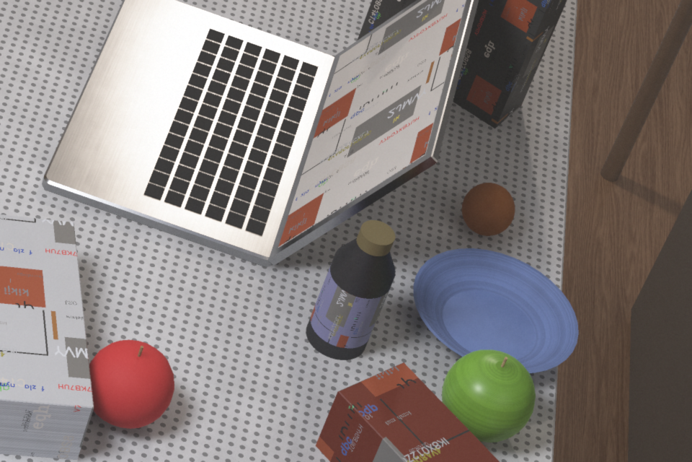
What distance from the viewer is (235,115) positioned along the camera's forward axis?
238.7 cm

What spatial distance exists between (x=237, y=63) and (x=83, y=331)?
47.2cm

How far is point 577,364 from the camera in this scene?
3479mm

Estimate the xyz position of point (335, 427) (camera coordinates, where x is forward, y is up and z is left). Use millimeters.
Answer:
(2095, -160, 9)

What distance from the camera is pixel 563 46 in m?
2.643

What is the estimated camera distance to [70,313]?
2.063 meters

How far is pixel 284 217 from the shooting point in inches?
90.47

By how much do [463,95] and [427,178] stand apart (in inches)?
4.95

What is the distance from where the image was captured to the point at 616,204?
3.760 metres

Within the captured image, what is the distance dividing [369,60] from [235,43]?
0.138 meters

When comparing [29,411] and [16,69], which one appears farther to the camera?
[16,69]

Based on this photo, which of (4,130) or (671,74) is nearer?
(4,130)

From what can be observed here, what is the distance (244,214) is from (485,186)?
0.758 feet

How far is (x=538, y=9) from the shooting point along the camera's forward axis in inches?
95.09

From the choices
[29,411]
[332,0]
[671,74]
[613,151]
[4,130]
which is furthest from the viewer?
[671,74]

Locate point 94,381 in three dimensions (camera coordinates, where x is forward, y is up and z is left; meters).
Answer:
(2.042, -0.119, 0.200)

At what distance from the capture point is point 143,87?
93.69 inches
